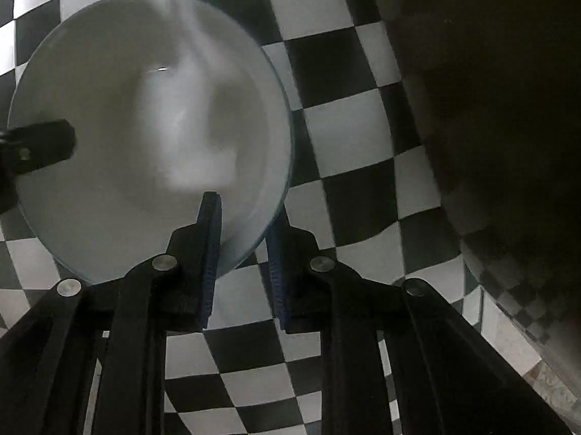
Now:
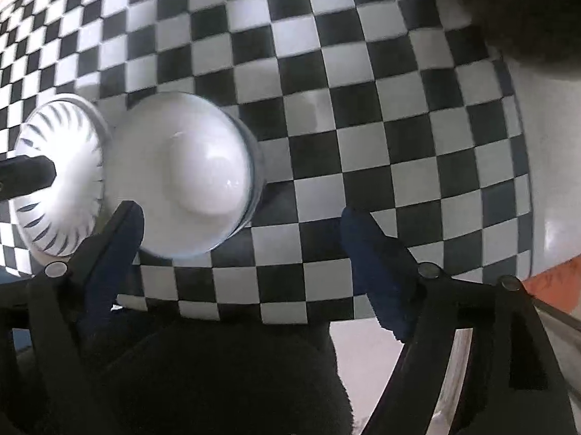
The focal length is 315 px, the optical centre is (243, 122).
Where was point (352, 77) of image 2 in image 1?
[235, 313]
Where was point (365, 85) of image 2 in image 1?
[256, 322]
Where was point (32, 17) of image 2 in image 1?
out of view
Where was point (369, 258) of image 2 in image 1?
on the gripper
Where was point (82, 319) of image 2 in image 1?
on the gripper
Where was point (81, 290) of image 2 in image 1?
on the gripper
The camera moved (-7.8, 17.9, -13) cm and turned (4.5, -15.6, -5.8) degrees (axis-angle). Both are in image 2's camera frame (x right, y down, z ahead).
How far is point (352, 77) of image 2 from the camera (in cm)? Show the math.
In image 1: (235, 313)
Lens distortion: too large to triangulate
Estimated depth ≈ 28.9 cm
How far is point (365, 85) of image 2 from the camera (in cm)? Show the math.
In image 1: (256, 322)
Lens distortion: too large to triangulate
Estimated depth ≈ 28.4 cm
